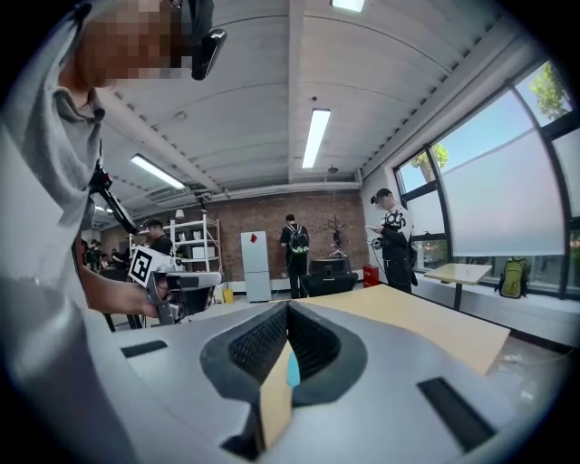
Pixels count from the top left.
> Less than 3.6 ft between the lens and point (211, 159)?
No
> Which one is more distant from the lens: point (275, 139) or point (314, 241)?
point (314, 241)
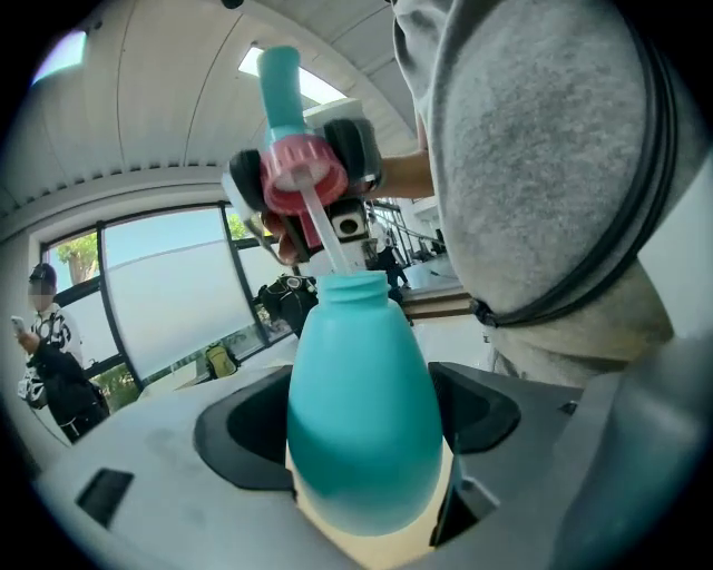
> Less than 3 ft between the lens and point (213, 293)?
No
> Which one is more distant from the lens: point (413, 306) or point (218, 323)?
point (413, 306)
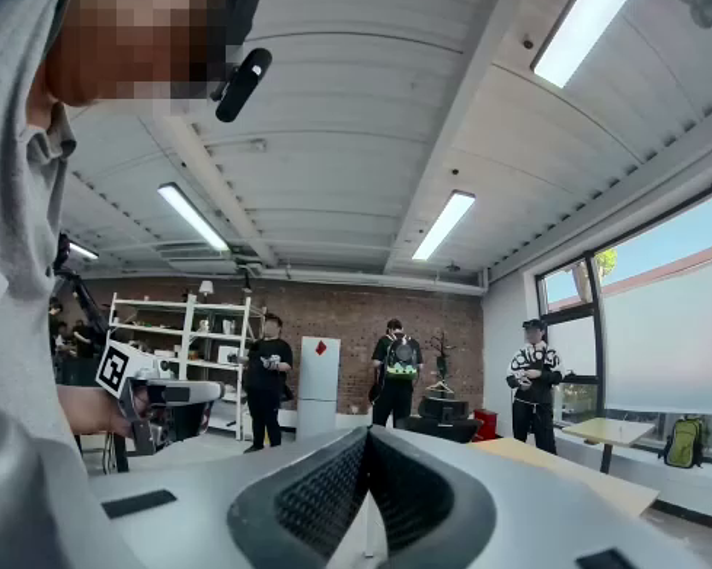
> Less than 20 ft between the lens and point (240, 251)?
Yes
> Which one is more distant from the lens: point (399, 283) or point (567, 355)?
point (399, 283)
